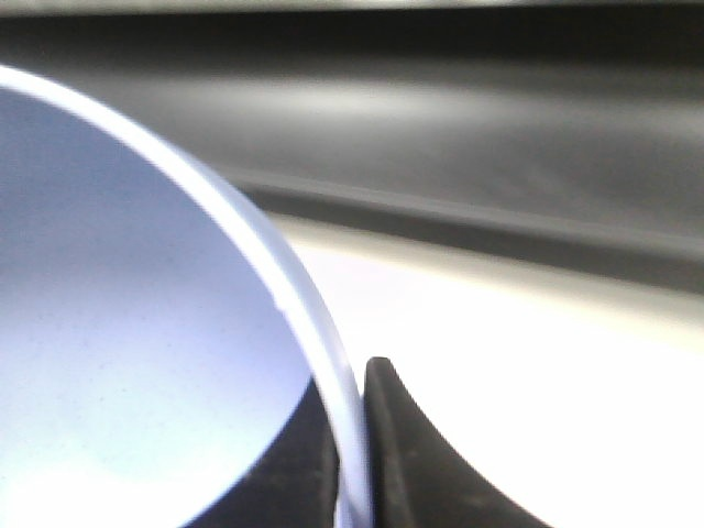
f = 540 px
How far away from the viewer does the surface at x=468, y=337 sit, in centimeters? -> 36 cm
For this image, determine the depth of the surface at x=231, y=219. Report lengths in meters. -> 0.10 m
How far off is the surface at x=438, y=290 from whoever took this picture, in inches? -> 14 in
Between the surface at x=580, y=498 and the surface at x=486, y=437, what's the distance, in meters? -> 0.07 m
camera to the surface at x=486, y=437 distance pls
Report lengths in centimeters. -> 36 cm
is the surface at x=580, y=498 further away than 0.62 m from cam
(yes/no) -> No
